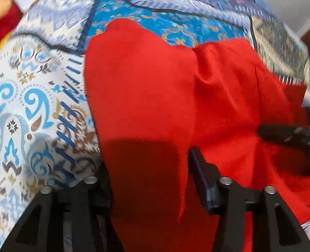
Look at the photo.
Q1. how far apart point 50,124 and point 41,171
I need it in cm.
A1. About 3.8 cm

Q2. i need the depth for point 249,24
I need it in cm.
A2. About 23.5 cm

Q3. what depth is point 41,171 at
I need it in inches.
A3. About 3.6 in

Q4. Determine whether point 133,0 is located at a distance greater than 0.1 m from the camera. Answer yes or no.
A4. Yes

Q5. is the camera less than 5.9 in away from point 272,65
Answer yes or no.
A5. No

